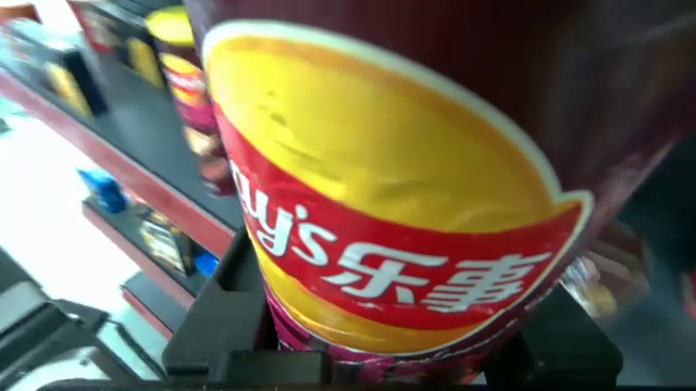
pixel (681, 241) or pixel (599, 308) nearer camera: pixel (599, 308)
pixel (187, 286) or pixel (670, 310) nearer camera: pixel (670, 310)
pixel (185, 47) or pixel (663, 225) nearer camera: pixel (185, 47)
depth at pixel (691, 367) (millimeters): 308
